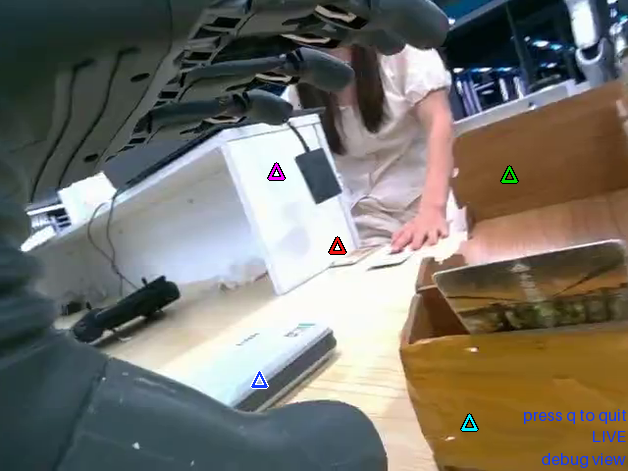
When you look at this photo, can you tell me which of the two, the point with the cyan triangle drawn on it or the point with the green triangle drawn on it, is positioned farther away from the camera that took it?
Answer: point with the green triangle drawn on it
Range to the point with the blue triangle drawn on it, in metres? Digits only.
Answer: 0.305
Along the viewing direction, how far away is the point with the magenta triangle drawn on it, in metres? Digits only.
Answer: 0.642
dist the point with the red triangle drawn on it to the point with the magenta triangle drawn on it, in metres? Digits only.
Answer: 0.158
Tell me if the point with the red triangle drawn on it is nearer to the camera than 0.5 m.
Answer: No
